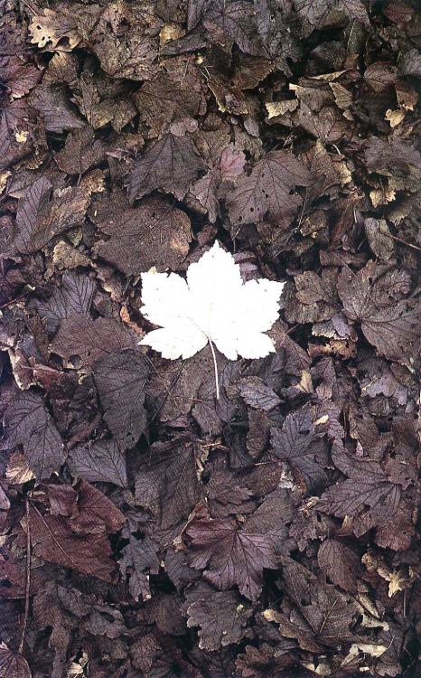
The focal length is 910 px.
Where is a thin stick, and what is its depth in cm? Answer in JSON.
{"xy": [28, 575], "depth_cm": 96.1}
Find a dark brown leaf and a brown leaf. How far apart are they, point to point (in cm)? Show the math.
Dark brown leaf: at (230, 555), depth ~ 94.8 cm
Brown leaf: at (145, 238), depth ~ 97.7 cm
Difference across the image ~ 34.6 cm
Depth difference = 97.7 - 94.8 = 2.9 cm
Straight-line distance = sqrt(difference across the image**2 + depth difference**2) = sqrt(34.6**2 + 2.9**2) = 34.7 cm
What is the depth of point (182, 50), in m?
0.977
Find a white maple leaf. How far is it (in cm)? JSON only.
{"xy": [210, 310], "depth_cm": 96.2}
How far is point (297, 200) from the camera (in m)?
0.987
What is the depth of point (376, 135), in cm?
101.7
